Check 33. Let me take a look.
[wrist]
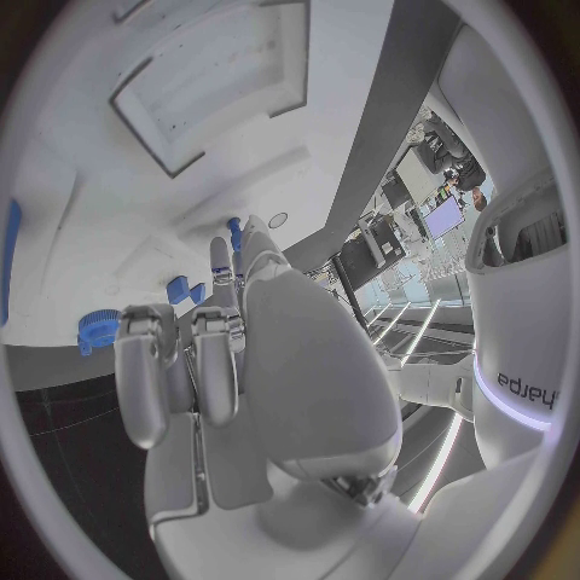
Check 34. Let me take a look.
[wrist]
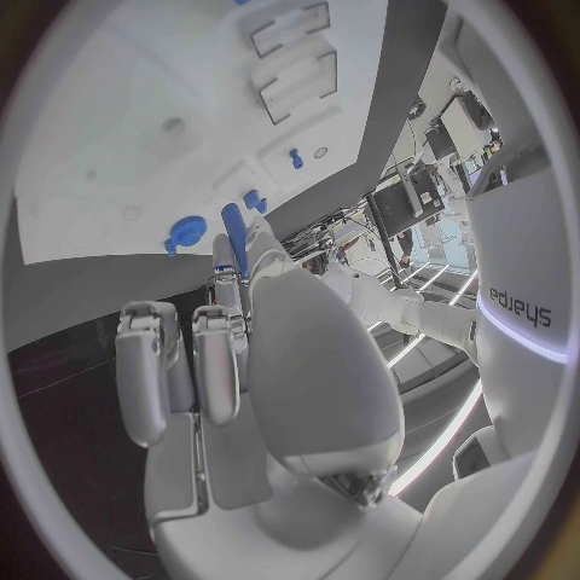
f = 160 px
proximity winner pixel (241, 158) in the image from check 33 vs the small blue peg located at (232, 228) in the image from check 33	pixel (241, 158) in the image from check 33
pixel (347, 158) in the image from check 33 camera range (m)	0.136
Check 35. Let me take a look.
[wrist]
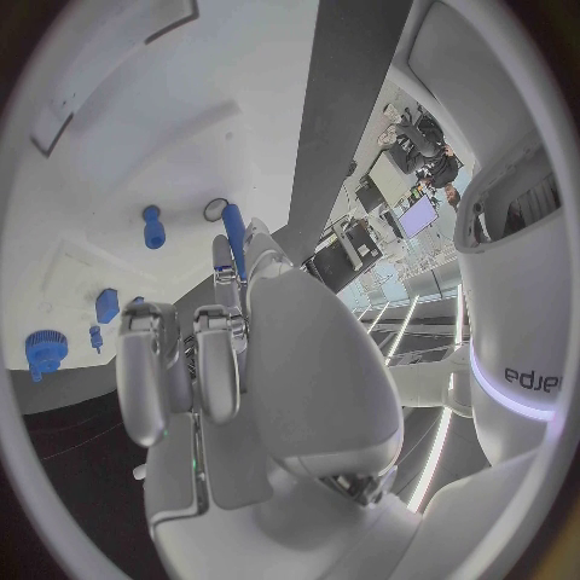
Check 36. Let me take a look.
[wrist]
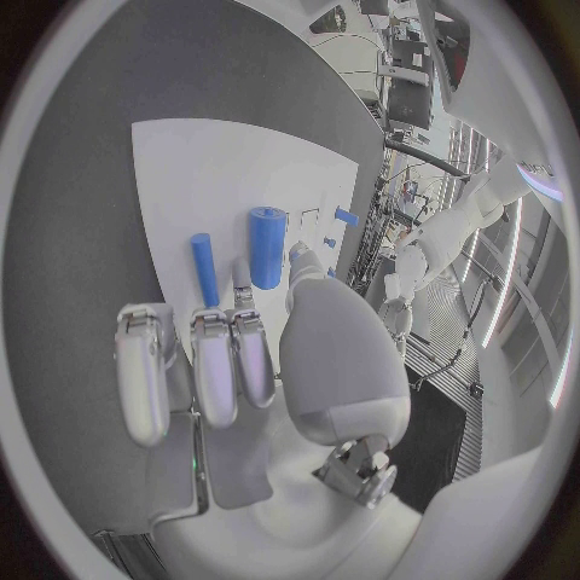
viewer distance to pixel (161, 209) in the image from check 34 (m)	0.163
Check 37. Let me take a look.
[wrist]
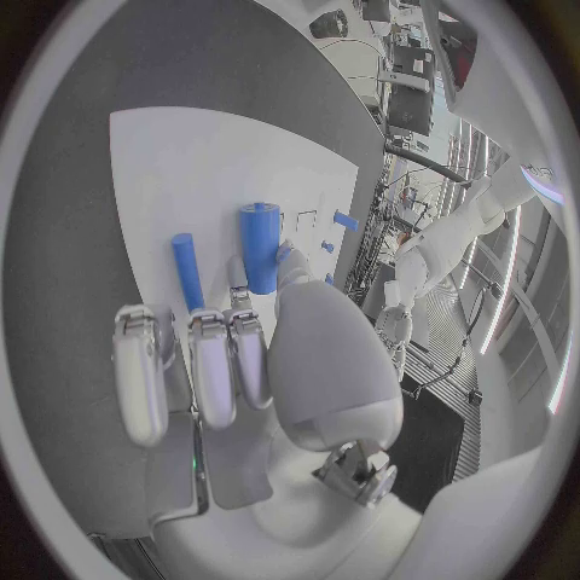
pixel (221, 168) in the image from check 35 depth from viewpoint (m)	0.096
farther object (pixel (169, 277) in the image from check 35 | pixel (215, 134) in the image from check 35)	pixel (169, 277) in the image from check 35
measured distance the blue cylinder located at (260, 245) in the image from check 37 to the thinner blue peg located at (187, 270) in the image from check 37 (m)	0.055
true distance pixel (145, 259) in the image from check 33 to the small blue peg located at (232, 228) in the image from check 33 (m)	0.075
